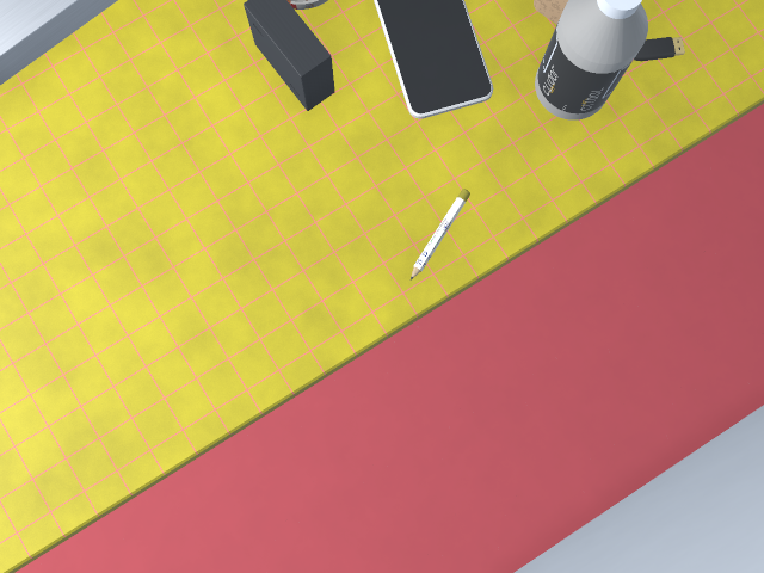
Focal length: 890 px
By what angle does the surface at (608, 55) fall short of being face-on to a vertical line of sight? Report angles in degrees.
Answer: 59
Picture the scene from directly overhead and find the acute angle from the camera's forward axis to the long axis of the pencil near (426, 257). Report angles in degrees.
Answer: 29
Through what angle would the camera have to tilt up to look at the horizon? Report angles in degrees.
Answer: 79
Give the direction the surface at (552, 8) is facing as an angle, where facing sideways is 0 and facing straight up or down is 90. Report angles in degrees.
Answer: 0
